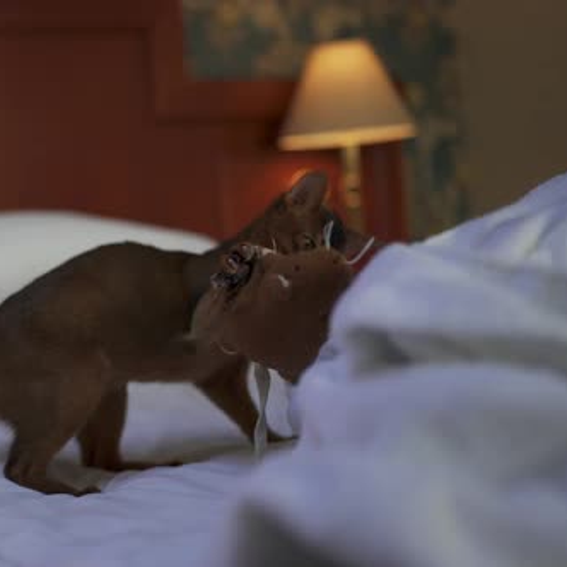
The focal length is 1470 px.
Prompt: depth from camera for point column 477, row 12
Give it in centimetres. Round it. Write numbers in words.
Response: Three hundred forty-nine centimetres.

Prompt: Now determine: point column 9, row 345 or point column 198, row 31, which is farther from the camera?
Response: Point column 198, row 31.

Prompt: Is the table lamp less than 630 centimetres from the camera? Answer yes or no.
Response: Yes.

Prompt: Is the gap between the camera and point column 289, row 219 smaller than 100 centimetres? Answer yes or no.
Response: No.

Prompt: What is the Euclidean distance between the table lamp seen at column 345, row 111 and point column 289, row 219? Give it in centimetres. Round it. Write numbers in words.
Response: One hundred twenty-five centimetres.

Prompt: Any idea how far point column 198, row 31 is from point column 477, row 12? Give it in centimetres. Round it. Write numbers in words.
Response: Seventy-five centimetres.

